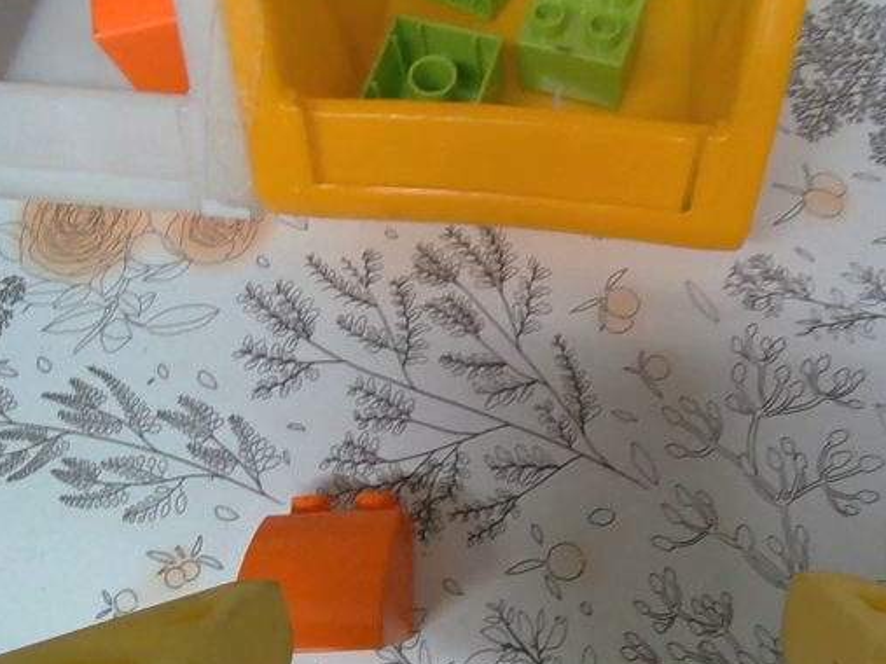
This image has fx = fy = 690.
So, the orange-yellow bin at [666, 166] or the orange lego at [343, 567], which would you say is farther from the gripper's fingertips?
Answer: the orange-yellow bin
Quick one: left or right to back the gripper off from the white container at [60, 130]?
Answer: right
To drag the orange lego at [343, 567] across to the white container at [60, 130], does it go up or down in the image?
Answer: up
